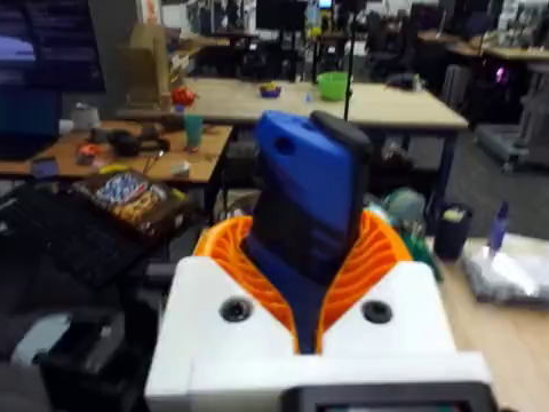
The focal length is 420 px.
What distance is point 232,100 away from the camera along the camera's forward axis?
2241 mm

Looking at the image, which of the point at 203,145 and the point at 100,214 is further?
the point at 203,145

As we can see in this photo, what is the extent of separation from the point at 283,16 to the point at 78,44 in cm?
218.3

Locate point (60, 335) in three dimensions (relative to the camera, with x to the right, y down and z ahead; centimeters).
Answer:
(-19.2, 11.6, 38.6)

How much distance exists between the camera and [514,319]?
679 millimetres

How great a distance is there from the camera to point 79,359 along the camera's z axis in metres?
0.36

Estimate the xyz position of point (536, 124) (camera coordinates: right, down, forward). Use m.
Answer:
(2.216, -0.692, 3.417)

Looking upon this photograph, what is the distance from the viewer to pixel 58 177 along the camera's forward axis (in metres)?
1.37

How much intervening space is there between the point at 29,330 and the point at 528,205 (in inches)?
118.98

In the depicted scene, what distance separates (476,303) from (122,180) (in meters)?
0.77

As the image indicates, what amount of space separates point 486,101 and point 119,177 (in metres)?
3.93

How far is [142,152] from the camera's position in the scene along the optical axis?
1.55 m

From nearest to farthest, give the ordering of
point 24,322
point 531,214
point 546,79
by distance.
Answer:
1. point 24,322
2. point 531,214
3. point 546,79

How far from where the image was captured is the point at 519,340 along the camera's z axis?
0.64 m

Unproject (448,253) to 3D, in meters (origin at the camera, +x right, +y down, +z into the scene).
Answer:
(0.354, 0.096, 0.833)

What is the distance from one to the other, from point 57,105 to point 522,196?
2.85 metres

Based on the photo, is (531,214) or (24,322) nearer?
(24,322)

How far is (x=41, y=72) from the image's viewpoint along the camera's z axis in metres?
1.57

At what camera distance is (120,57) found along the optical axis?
1932 mm

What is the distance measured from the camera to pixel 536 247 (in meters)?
0.86

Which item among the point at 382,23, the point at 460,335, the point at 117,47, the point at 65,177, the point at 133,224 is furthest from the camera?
the point at 382,23

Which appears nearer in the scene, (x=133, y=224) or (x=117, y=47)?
(x=133, y=224)

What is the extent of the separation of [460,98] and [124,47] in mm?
3370
